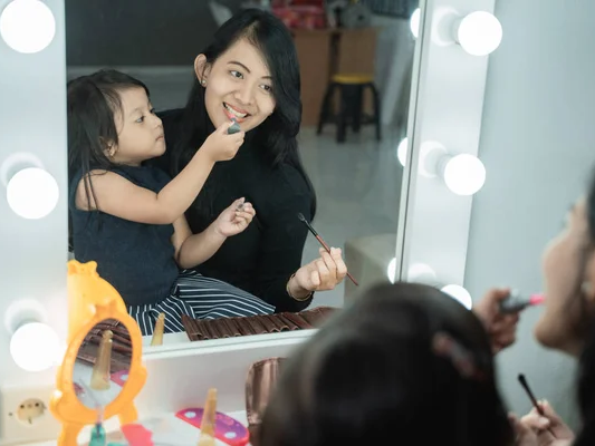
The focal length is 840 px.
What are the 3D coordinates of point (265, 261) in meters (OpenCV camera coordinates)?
(-0.03, 0.04, 0.86)

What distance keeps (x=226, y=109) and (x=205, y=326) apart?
22 centimetres

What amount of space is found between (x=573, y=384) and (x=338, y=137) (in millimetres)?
387

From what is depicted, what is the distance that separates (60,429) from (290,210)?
0.31 meters

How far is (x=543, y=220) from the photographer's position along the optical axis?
0.96 meters

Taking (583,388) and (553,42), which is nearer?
(583,388)

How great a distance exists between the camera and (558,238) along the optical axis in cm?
62

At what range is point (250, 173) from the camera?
2.73 feet

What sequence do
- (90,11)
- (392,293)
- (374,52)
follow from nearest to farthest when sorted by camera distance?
1. (392,293)
2. (90,11)
3. (374,52)

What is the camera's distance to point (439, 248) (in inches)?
36.4

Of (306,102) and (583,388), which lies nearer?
(583,388)

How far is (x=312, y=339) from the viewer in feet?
1.61

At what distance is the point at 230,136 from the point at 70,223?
0.57ft

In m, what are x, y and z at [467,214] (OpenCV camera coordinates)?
(0.19, -0.01, 0.92)

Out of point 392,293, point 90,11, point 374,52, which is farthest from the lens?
point 374,52

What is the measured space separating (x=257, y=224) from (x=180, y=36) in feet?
0.66

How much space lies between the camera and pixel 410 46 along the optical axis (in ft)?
2.84

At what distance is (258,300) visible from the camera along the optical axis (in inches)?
34.1

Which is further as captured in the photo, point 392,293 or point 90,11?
point 90,11

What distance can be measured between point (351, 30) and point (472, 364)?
48cm

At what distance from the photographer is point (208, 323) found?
85cm

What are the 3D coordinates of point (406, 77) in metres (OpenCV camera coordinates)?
(0.11, -0.15, 0.87)

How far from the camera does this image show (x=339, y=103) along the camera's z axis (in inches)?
33.7
